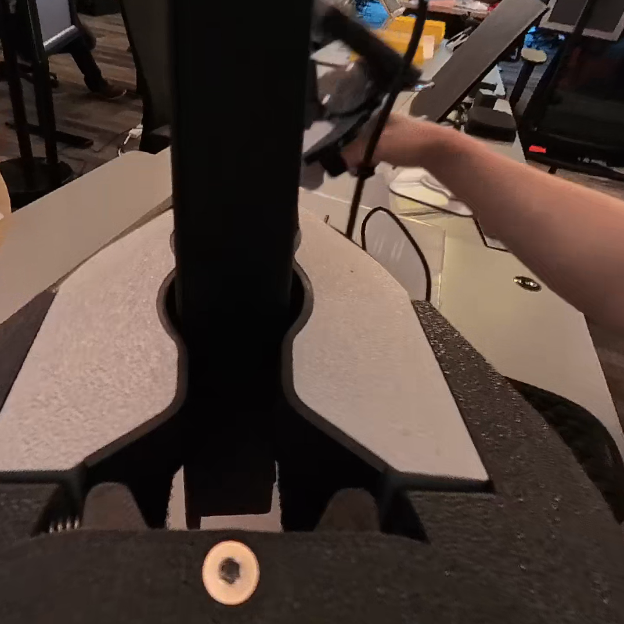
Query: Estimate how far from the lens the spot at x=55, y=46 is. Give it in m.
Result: 0.767 meters
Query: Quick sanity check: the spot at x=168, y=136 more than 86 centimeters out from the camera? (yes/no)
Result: yes
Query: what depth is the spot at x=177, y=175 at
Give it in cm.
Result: 7.0 centimeters
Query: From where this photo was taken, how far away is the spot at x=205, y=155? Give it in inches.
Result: 2.7 inches
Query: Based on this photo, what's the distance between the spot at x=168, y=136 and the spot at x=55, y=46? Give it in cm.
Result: 38.0 centimeters
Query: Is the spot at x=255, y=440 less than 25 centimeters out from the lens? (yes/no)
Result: yes
